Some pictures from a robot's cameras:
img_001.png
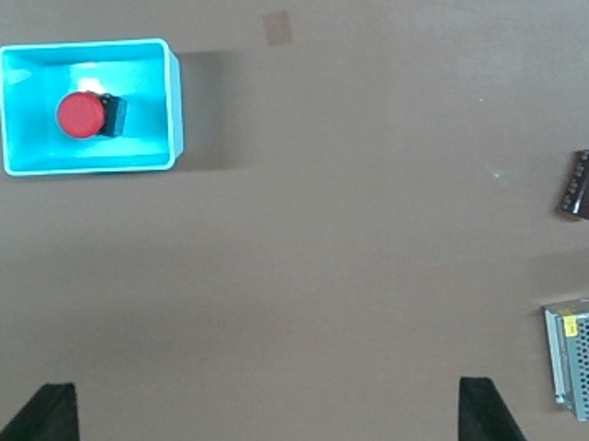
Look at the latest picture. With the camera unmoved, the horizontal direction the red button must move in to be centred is right.
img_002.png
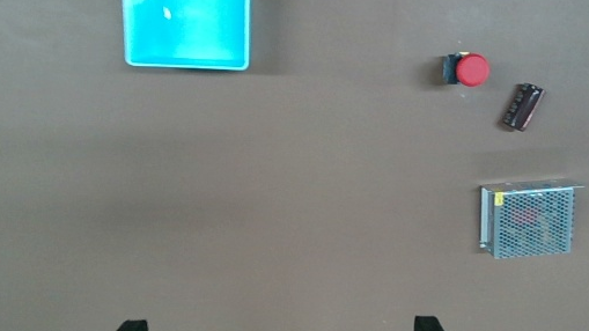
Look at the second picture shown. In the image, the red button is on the right.
